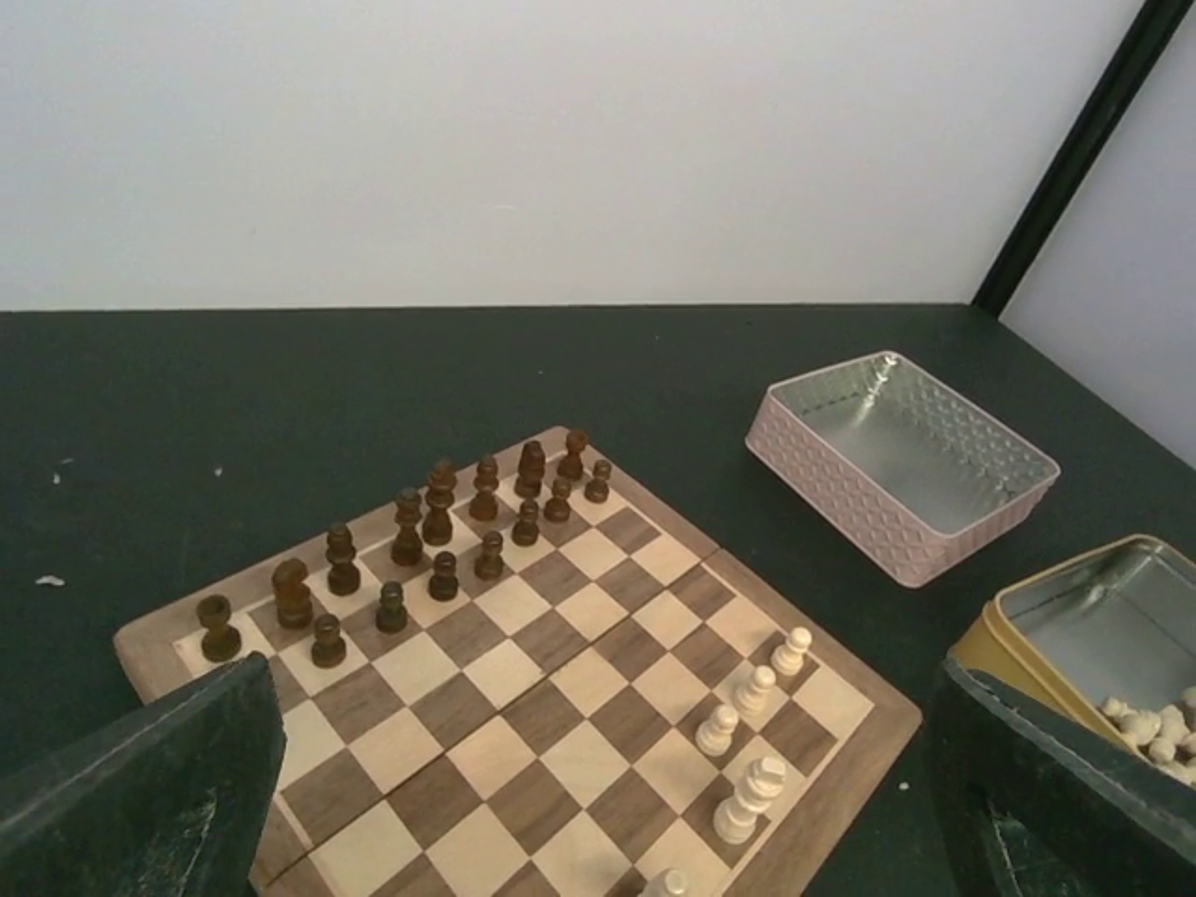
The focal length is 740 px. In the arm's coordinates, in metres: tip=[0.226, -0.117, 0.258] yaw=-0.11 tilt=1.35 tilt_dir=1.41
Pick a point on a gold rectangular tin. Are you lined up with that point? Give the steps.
Gold rectangular tin: pixel (993, 647)
Going straight down, the gripper lands: below the picture
Offset right in the picture ≈ 0.267 m
Offset up in the picture ≈ 0.200 m
Picture right, in the arm's axes = (cos(yaw), sin(yaw)) = (cos(-0.11), sin(-0.11)) = (0.994, -0.110)
Picture up, in the arm's axes = (-sin(yaw), cos(yaw)) = (0.110, 0.994)
Move = offset right × picture right + offset up × picture up = 0.267 × (0.994, -0.110) + 0.200 × (0.110, 0.994) = (0.287, 0.169) m
New position = tip + move = (0.226, -0.117) + (0.287, 0.169) = (0.513, 0.052) m
Distance to move = √(0.287² + 0.169²) = 0.333 m
Lined up (within 0.02 m)? 0.333 ≥ 0.02, so no
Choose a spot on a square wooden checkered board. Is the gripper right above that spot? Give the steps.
Square wooden checkered board: pixel (542, 748)
Going straight down, the gripper lands: below the picture
Offset right in the picture ≈ 0.019 m
Offset up in the picture ≈ 0.121 m
Picture right, in the arm's axes = (cos(yaw), sin(yaw)) = (cos(-0.11), sin(-0.11)) = (0.994, -0.110)
Picture up, in the arm's axes = (-sin(yaw), cos(yaw)) = (0.110, 0.994)
Move = offset right × picture right + offset up × picture up = 0.019 × (0.994, -0.110) + 0.121 × (0.110, 0.994) = (0.032, 0.118) m
New position = tip + move = (0.226, -0.117) + (0.032, 0.118) = (0.258, 0.001) m
Distance to move = √(0.032² + 0.118²) = 0.122 m
Lined up (within 0.02 m)? 0.122 ≥ 0.02, so no
